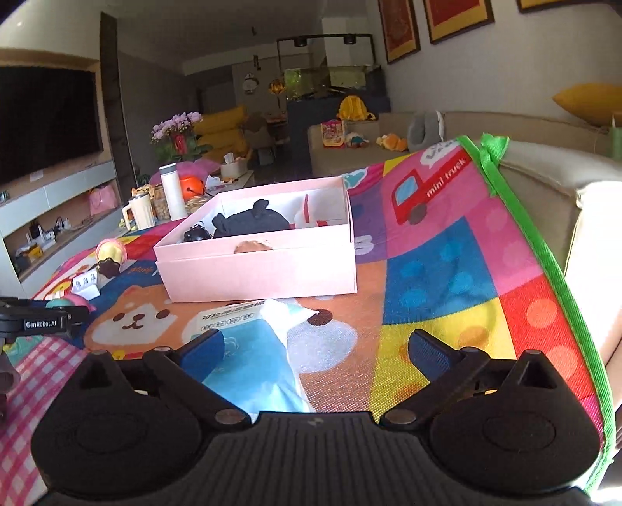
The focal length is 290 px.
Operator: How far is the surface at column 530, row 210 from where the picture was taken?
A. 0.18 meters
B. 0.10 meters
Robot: A.
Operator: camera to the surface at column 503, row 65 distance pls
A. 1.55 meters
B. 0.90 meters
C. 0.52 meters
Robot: B.
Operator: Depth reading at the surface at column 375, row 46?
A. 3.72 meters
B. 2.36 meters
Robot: B.
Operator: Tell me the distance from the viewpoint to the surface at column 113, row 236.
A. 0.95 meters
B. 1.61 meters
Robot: A.
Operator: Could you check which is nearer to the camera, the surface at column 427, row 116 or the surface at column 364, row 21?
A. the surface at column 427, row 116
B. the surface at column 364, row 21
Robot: A.
